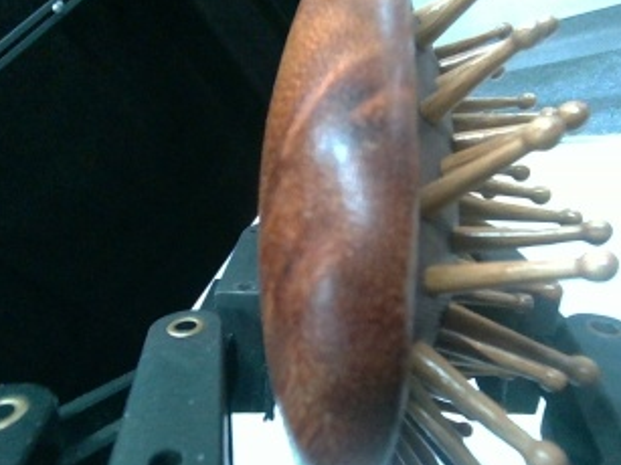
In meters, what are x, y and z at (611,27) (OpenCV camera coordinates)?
(0.929, -0.633, 1.313)

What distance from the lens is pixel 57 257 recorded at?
1133 mm

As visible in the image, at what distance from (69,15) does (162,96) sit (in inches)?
10.89

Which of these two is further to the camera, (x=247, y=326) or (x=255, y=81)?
(x=255, y=81)

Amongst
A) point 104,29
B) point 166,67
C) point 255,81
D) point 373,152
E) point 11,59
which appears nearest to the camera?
point 373,152

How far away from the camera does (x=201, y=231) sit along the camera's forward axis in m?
1.366

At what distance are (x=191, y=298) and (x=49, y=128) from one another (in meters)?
0.612

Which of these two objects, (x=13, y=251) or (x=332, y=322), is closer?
(x=332, y=322)

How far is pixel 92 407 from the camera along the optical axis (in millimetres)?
68

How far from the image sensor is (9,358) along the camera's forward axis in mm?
1105

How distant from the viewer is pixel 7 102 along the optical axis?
997 mm

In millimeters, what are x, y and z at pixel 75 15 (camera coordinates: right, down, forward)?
(-558, -519, 1058)

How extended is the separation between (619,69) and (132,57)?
134.4cm

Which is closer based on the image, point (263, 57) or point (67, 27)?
point (67, 27)

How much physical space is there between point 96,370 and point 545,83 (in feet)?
5.218

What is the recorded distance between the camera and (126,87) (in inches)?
45.90

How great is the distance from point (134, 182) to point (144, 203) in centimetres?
6.2

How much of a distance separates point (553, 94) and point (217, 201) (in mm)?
1084

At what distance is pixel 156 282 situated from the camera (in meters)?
1.305

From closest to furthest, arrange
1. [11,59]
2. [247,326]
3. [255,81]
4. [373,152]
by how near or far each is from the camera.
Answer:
[373,152], [247,326], [11,59], [255,81]

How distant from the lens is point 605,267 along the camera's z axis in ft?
0.181

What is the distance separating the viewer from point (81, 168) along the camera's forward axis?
1.129m

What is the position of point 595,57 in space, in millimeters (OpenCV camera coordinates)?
(861, -528, 1288)
